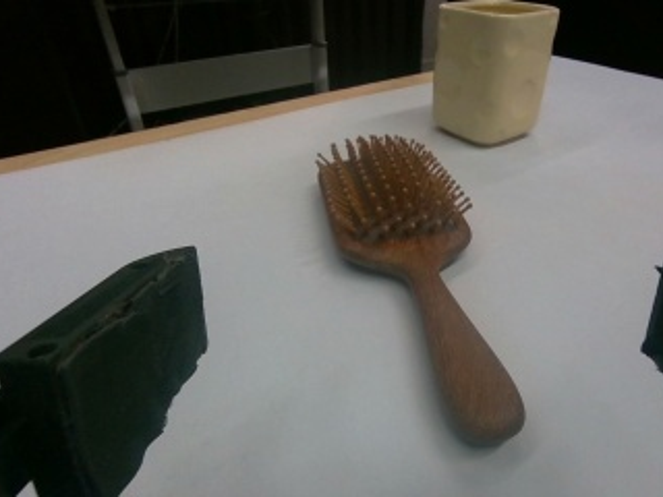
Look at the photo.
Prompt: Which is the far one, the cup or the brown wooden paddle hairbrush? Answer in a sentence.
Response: It's the cup.

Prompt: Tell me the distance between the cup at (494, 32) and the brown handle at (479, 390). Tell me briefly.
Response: Looks like 29.4 cm.

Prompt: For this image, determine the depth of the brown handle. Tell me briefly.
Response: Somewhere near 17.3 cm.

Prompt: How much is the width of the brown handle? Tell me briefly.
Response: Around 2.5 cm across.

